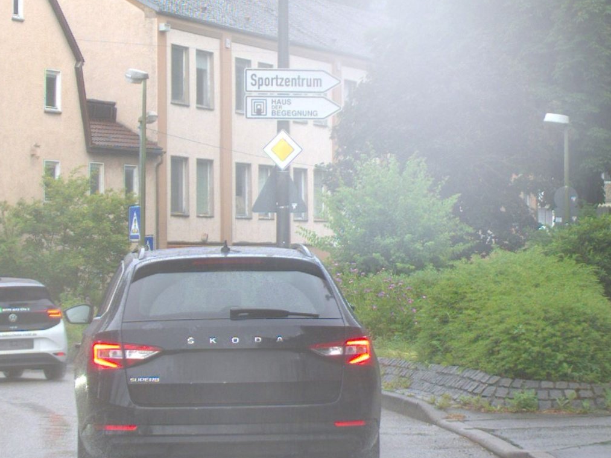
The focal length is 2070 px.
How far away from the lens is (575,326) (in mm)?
17888

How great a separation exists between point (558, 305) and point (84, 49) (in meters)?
45.6

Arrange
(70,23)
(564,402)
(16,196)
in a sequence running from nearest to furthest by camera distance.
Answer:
(564,402) → (16,196) → (70,23)

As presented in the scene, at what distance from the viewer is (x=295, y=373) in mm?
10943

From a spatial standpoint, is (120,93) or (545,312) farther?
(120,93)

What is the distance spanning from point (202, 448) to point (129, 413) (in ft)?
1.41

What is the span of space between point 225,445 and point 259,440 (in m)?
0.20

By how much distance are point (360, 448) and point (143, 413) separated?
1164mm

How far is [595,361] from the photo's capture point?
1766 cm

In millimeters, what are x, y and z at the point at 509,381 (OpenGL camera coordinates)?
(1748, -1298, -17761)

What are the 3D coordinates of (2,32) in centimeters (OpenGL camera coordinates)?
(-862, 555, -5857)

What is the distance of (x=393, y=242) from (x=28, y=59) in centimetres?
2971

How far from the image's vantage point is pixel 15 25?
5918 centimetres

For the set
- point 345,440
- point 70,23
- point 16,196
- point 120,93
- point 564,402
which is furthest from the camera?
point 120,93

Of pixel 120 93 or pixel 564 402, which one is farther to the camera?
pixel 120 93

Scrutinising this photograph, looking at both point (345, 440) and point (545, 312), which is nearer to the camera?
point (345, 440)

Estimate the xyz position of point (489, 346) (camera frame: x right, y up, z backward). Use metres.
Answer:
(1.66, -1.06, -18.68)

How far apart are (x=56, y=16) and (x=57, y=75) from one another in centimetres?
173

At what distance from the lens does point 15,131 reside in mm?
59180

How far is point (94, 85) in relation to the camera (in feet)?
207

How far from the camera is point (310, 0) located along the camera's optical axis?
28.7 m

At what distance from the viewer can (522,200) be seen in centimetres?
4622

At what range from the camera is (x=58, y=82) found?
201ft
